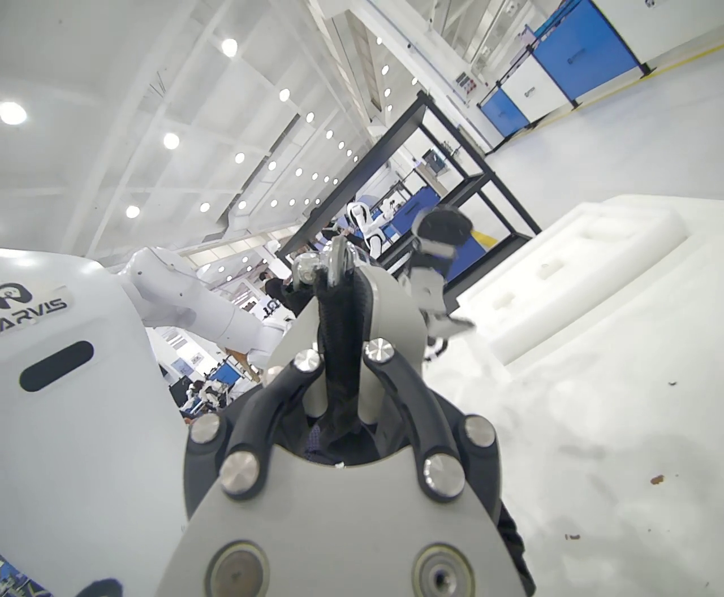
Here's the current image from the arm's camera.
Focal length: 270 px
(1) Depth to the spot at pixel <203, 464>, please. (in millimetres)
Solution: ~64 mm.
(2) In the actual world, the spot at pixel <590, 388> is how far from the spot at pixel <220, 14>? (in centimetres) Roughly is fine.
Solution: ~476 cm.
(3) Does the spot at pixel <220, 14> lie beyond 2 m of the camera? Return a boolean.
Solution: True
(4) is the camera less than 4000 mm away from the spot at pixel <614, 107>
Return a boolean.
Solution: True
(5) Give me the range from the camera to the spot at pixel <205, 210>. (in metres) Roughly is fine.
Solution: ~5.65 m.
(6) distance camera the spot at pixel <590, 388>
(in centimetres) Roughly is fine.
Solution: ~28 cm.
